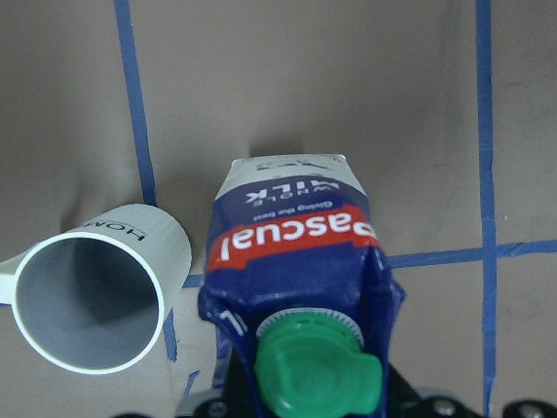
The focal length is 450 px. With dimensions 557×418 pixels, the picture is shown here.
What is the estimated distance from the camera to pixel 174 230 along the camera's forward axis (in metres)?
0.315

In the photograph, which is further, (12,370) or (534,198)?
(12,370)

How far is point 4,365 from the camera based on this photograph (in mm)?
358

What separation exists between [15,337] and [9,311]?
0.022 meters

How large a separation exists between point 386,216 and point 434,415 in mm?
231

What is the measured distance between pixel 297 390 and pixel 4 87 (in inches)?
12.12

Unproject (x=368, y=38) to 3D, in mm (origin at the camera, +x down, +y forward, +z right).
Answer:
(-116, 307, 61)

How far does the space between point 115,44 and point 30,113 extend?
0.258 ft

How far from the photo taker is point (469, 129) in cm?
31.9

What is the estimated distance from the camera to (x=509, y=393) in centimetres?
36.0

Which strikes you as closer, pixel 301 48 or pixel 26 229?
pixel 301 48

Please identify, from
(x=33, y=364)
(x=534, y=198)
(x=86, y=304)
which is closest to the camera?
(x=86, y=304)

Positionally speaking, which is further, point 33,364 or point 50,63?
point 33,364

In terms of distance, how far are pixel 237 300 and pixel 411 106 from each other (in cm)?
23.4

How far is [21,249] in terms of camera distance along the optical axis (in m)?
0.339

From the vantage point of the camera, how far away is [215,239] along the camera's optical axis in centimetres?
15.3

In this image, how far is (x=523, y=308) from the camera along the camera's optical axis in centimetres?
34.6

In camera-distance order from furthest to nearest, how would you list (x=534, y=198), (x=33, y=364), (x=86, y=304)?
(x=33, y=364), (x=534, y=198), (x=86, y=304)

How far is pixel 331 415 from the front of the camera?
0.392ft

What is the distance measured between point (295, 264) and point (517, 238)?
264mm

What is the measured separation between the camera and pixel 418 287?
1.124 feet

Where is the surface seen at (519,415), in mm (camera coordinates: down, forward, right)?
(47, 104, 55)

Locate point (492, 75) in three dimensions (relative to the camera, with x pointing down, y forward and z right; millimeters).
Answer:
(-92, 312, 147)
